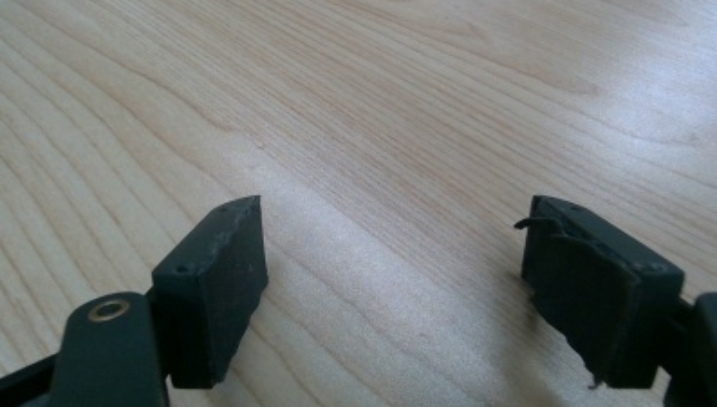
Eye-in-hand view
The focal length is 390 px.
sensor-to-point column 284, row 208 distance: 11.6 cm
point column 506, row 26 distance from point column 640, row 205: 8.5 cm
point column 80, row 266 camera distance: 10.8 cm
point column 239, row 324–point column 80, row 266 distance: 6.2 cm
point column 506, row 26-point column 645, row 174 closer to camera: point column 645, row 174
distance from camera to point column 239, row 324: 7.6 cm
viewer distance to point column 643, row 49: 14.7 cm
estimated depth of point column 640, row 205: 11.5 cm
